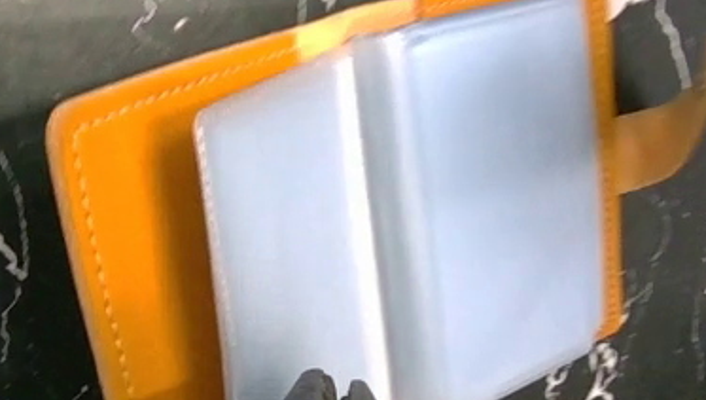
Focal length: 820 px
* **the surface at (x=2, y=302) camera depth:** 15.0 centimetres.
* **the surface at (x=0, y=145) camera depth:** 14.6 centimetres.
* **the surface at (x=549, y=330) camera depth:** 21.1 centimetres.
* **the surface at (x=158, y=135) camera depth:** 14.1 centimetres.
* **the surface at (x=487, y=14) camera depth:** 19.0 centimetres.
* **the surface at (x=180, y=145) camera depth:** 14.4 centimetres.
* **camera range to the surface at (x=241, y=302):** 14.8 centimetres.
